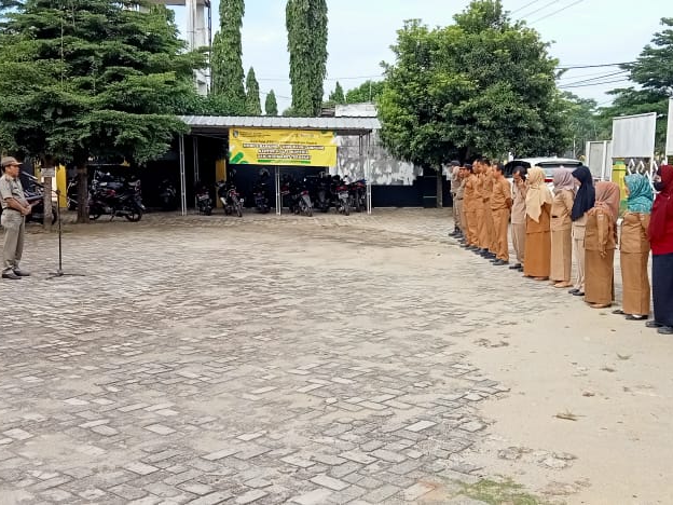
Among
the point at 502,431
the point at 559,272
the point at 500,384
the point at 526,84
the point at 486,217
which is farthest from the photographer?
the point at 526,84

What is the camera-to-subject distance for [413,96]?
21455 mm

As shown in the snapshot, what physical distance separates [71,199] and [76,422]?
18.6 meters

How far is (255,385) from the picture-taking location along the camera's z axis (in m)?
5.63

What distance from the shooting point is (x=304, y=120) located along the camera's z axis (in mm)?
22017

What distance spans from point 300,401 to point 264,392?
0.35 m

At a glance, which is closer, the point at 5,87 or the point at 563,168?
the point at 563,168

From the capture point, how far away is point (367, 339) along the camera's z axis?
7029 millimetres

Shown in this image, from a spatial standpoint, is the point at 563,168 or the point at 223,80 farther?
the point at 223,80

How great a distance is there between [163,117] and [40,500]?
46.4 ft

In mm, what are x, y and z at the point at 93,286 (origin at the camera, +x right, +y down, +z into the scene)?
(-2958, 415, 10040)

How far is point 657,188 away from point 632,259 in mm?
877

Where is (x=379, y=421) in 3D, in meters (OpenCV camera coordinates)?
(0.26, 1.01, 4.81)

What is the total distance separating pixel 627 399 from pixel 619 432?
681 mm

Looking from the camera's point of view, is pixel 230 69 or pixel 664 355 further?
pixel 230 69

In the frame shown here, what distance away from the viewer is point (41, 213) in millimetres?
19460

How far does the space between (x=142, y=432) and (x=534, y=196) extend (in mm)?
7018

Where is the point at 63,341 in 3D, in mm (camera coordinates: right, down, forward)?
(-2330, 761, 7052)

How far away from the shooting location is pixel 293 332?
7329 mm

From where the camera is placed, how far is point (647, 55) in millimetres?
35399

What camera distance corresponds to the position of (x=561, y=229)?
9769 mm

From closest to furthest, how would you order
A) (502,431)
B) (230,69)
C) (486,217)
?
(502,431) < (486,217) < (230,69)

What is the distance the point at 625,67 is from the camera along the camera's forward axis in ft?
115
